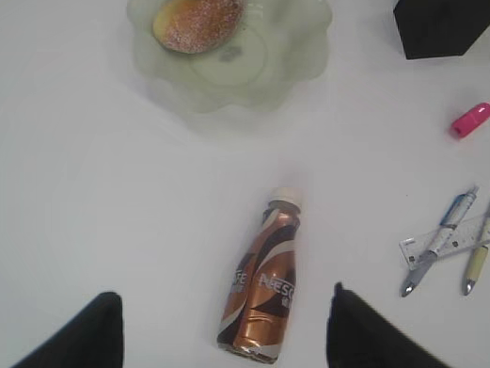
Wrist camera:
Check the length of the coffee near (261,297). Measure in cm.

16.1 cm

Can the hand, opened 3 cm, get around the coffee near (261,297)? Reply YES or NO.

NO

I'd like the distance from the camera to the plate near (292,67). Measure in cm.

51.3 cm

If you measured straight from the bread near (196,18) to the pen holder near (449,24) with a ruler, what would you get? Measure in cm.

27.1 cm

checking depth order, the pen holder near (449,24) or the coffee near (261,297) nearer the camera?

the coffee

